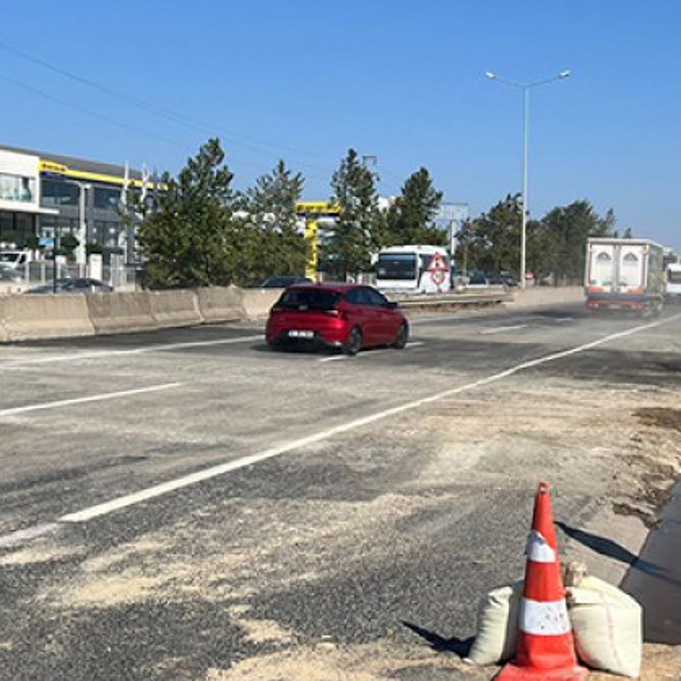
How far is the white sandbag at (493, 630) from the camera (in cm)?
500.4
